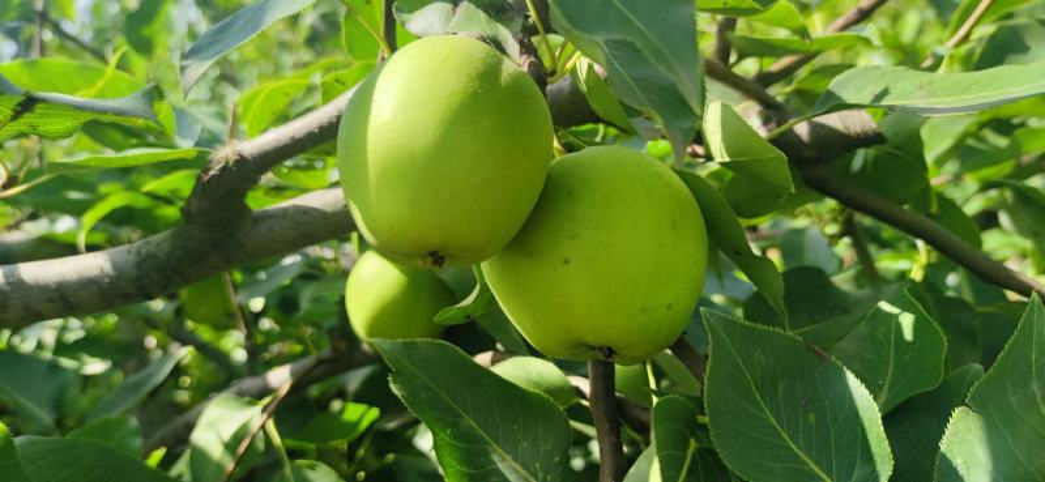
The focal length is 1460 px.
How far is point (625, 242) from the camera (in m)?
0.452
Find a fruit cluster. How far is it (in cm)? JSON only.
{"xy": [508, 212], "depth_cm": 43.8}
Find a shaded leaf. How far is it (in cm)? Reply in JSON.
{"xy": [736, 241], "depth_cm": 49.4}
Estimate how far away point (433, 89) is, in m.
0.432
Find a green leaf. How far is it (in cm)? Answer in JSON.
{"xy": [126, 158], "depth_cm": 57.3}
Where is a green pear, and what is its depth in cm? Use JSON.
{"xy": [444, 152], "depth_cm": 42.6}
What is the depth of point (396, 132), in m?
0.431
